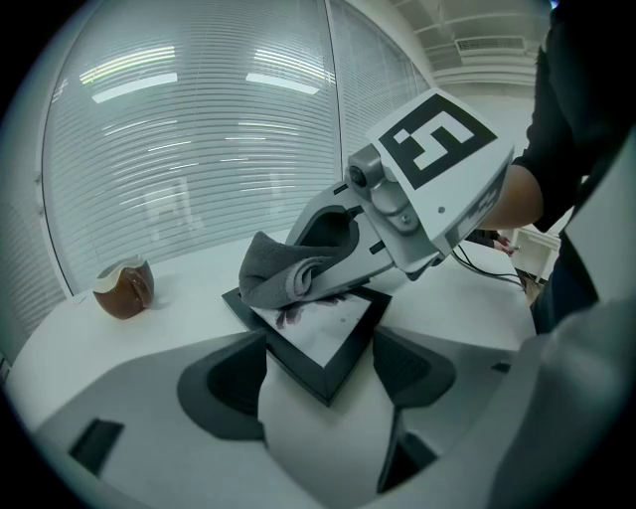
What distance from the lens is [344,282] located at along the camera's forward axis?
124 mm

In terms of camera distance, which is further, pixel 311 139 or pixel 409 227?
pixel 311 139

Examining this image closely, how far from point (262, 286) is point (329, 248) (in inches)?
2.92

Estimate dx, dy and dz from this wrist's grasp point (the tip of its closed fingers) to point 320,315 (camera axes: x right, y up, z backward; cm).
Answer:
(-0.5, -0.2, -2.0)

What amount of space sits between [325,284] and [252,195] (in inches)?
17.09

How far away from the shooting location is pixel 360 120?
1.882ft

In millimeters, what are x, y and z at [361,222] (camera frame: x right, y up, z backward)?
(38, 28, -126)

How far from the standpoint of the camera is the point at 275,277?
0.400 feet

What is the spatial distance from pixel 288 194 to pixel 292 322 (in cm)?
48.4

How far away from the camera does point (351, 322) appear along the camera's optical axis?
119mm

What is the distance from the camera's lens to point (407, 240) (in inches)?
4.15

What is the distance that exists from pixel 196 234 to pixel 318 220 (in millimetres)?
425

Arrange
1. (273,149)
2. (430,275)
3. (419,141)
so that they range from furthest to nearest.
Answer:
(273,149), (430,275), (419,141)

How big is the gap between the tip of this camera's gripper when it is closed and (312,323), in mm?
18

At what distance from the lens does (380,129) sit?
9.8 centimetres

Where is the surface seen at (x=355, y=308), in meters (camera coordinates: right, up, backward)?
(0.036, -0.051, -0.134)

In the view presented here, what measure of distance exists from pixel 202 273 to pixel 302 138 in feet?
1.77

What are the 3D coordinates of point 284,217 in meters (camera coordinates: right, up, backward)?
(-0.119, 0.136, -0.532)

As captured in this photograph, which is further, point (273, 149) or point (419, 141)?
point (273, 149)

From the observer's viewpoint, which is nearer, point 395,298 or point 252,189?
point 395,298

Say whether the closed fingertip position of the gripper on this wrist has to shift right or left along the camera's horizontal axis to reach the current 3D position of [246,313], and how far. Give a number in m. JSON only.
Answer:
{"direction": "left", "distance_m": 0.074}

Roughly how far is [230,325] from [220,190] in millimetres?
408

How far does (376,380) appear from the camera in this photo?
0.263 feet

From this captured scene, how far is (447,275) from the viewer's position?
0.19 m

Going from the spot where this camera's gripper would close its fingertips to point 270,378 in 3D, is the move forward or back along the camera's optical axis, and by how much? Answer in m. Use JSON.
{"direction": "back", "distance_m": 0.025}

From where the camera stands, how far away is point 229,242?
44.4cm

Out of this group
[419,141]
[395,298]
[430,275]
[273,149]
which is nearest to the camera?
[419,141]
